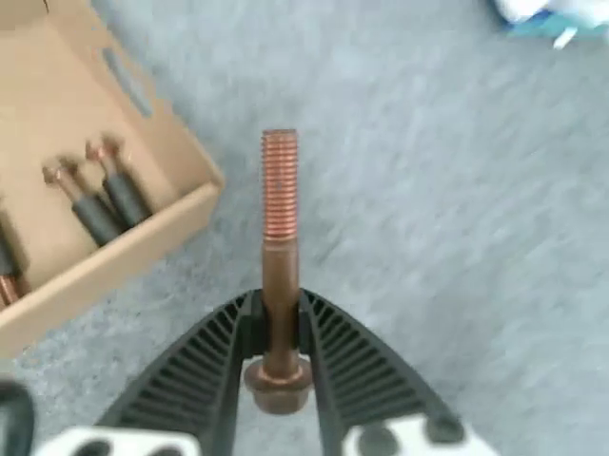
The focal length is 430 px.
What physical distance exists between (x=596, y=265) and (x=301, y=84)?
300mm

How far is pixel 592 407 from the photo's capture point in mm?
337

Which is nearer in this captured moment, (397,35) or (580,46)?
(397,35)

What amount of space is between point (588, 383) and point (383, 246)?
20.1 cm

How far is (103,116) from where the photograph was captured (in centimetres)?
28.6

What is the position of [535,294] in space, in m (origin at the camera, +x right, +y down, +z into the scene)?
(0.189, 0.054, 0.351)

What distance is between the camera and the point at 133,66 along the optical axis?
0.24 meters

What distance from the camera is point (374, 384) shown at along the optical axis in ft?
0.30

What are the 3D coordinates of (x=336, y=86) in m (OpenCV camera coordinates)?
(0.027, -0.115, 0.349)

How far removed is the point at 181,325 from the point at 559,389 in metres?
0.29

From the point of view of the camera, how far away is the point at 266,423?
0.27m

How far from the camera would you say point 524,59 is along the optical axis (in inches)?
16.71

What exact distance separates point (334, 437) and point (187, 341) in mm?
44

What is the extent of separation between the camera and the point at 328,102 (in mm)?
343

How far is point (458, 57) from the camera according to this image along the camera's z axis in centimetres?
39.9

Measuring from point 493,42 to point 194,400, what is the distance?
0.45 m

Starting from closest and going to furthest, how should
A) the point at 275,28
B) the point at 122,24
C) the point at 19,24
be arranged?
the point at 19,24 → the point at 122,24 → the point at 275,28

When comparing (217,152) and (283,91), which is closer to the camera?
(217,152)

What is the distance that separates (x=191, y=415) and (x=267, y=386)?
46 mm

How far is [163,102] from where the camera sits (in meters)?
0.23

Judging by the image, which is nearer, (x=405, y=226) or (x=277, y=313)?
(x=277, y=313)

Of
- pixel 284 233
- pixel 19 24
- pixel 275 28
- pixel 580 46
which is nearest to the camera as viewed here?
pixel 284 233

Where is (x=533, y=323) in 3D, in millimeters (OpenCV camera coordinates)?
(183, 76, 343)
